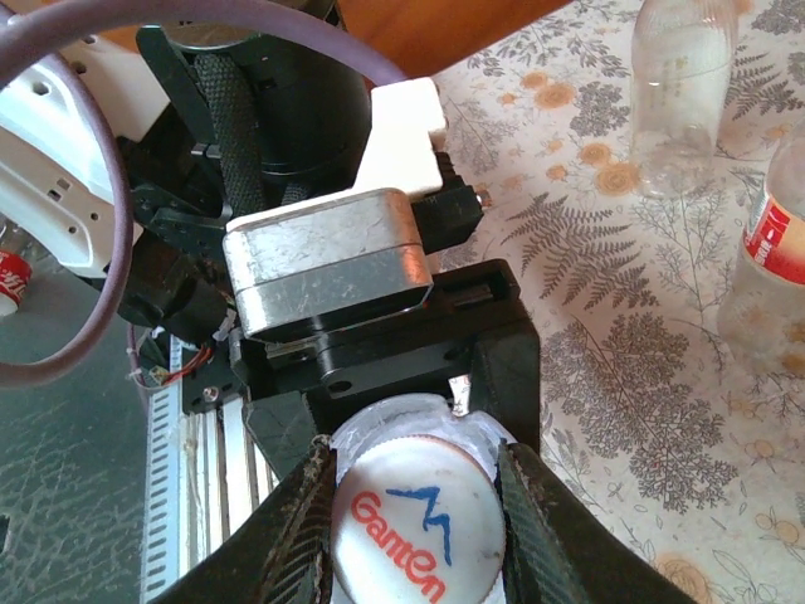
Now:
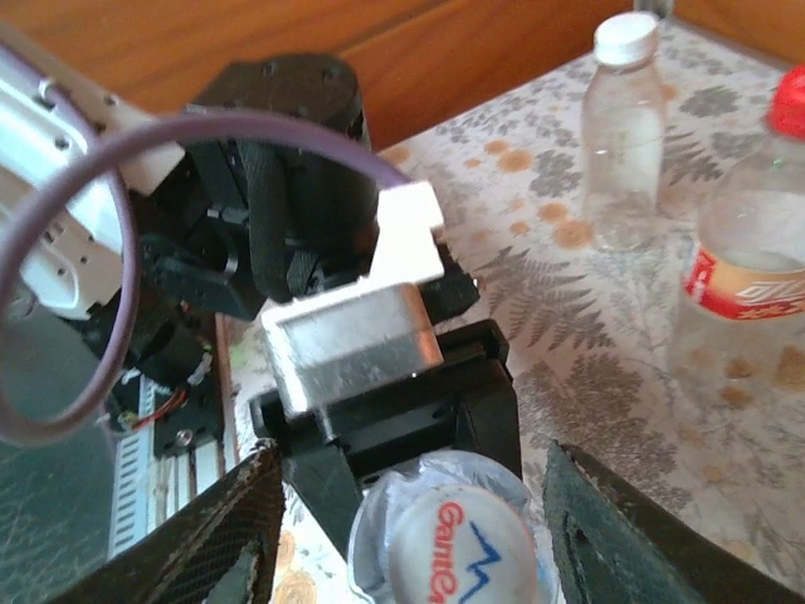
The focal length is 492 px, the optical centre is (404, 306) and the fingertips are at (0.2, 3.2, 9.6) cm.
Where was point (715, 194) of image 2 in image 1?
[795, 134]
